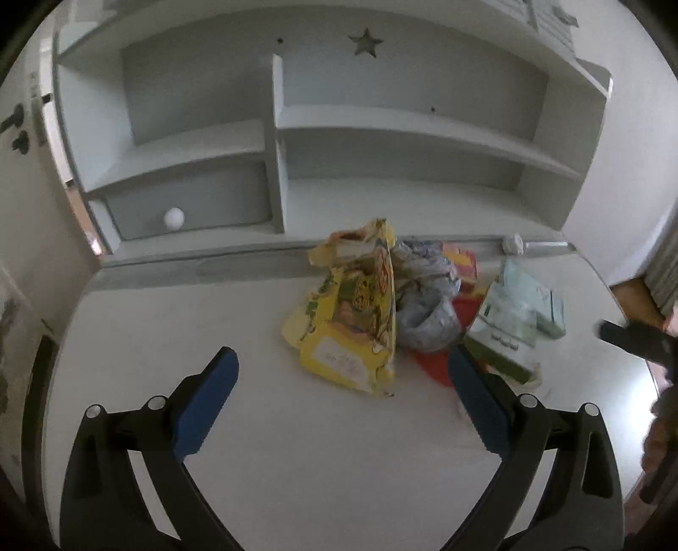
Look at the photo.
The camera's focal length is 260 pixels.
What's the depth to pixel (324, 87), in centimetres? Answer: About 30.4 cm
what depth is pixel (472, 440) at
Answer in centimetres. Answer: About 20.4 cm
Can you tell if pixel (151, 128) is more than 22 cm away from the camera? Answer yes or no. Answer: Yes
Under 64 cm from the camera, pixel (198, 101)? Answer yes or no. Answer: Yes
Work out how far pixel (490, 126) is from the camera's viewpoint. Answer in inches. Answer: About 14.1 in
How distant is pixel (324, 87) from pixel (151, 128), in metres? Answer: About 0.286 m
